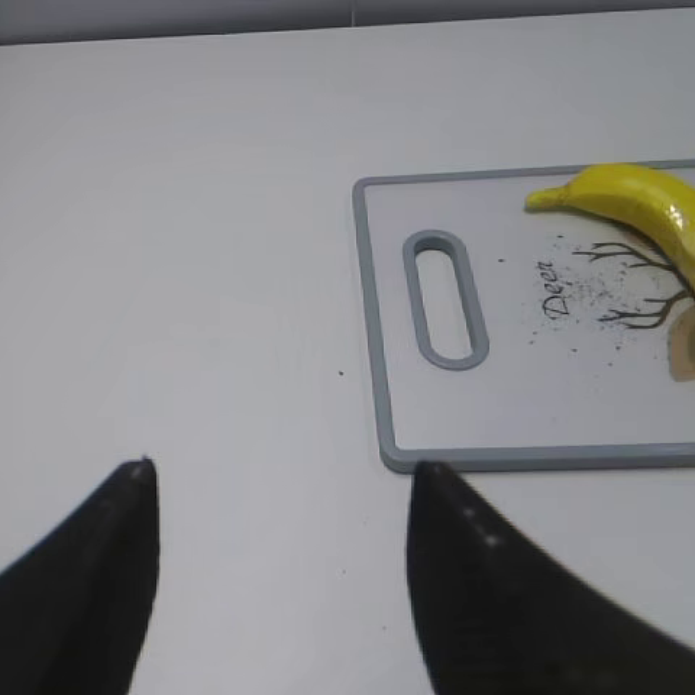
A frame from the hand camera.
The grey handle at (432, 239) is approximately 40mm in width.
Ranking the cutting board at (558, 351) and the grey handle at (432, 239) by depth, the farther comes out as the grey handle.
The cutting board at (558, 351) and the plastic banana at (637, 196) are 119mm apart.
